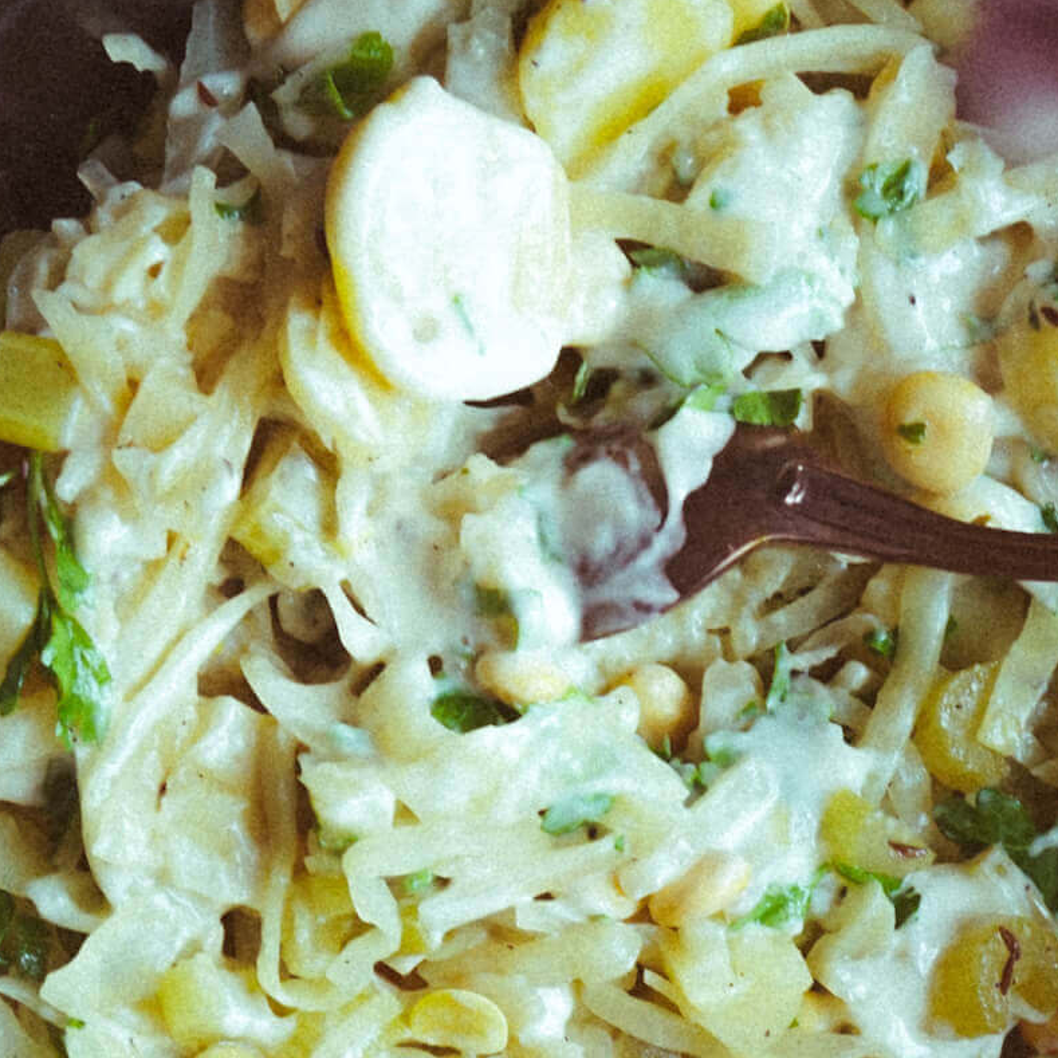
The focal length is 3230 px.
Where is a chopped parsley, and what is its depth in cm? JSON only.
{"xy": [58, 621], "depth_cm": 44.4}
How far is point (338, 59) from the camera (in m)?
0.459
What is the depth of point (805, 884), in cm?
45.9
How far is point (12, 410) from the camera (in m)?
0.452
